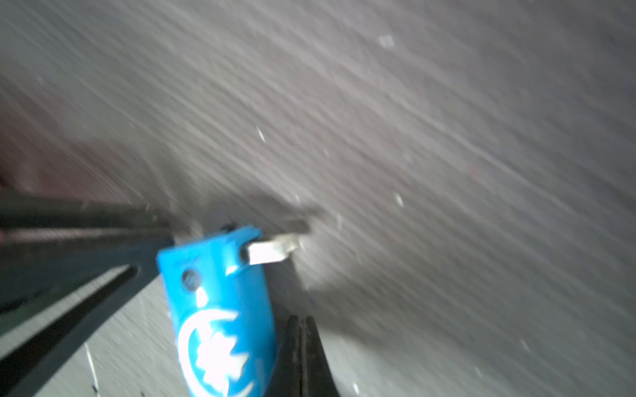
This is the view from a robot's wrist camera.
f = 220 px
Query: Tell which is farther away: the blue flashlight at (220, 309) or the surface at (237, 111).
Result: The surface at (237, 111)
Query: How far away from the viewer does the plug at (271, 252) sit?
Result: Approximately 8 centimetres
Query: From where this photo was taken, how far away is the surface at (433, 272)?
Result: Approximately 9 centimetres
